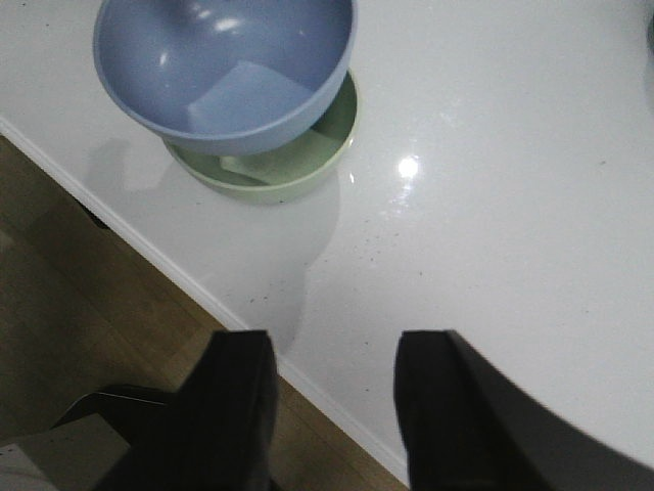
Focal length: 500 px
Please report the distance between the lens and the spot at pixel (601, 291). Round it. 34 cm.
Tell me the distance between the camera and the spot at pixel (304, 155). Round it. 37 cm.
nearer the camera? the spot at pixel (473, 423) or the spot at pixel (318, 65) The spot at pixel (473, 423).
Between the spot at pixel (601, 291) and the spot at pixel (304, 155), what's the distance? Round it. 22 cm.
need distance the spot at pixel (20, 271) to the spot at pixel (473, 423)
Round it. 127 cm.
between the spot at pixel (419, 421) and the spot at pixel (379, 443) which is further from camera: The spot at pixel (379, 443).
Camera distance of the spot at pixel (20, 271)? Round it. 114 cm.
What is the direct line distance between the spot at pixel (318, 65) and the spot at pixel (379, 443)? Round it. 25 cm.
